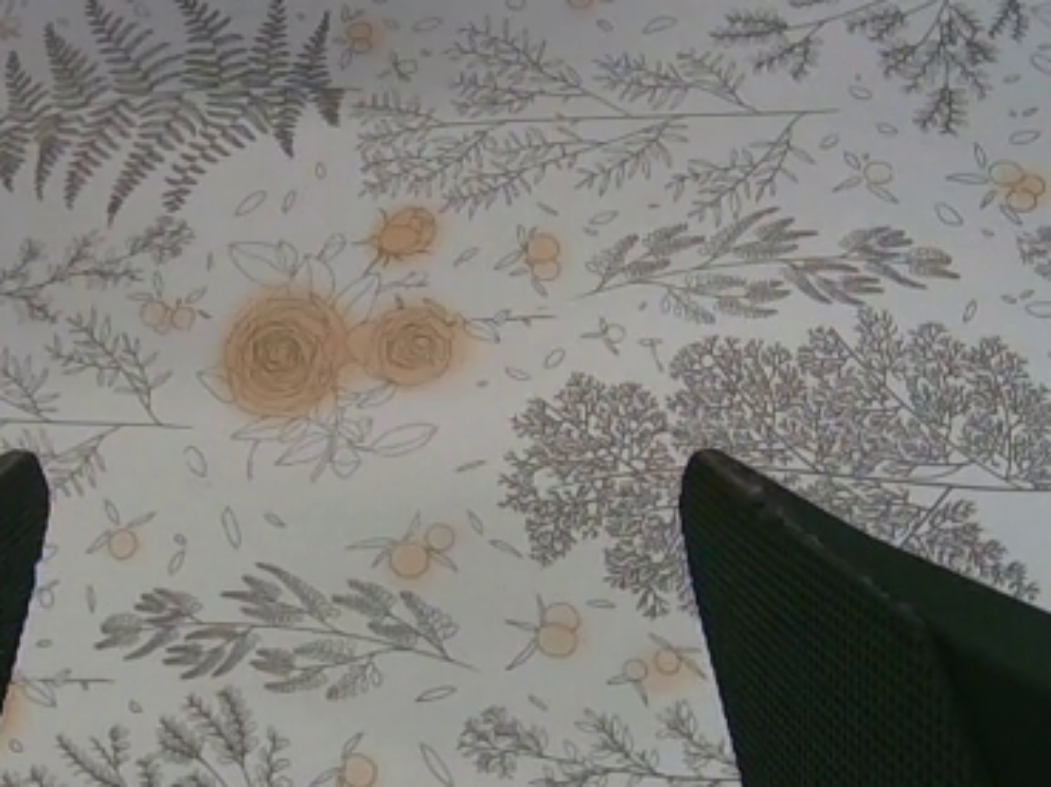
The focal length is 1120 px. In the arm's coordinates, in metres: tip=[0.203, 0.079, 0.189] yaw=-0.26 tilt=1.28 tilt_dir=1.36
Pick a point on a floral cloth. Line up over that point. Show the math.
Floral cloth: at (353, 95)
Spot straight below the gripper: (487, 649)
Gap right in the picture ≈ -0.039 m
Gap up in the picture ≈ 0.188 m
Picture right, in the arm's axes = (cos(yaw), sin(yaw)) = (cos(-0.26), sin(-0.26)) = (0.966, -0.257)
Picture up, in the arm's axes = (-sin(yaw), cos(yaw)) = (0.257, 0.966)
Move = gap right · picture right + gap up · picture up = -0.039 · (0.966, -0.257) + 0.188 · (0.257, 0.966) = (0.011, 0.192) m
Target = tip + move = (0.203, 0.079) + (0.011, 0.192) = (0.214, 0.271) m
Length of the move = √(0.011² + 0.192²) = 0.192 m
Lined up to begin with (within 0.02 m)? 0.192 ≥ 0.02, so no
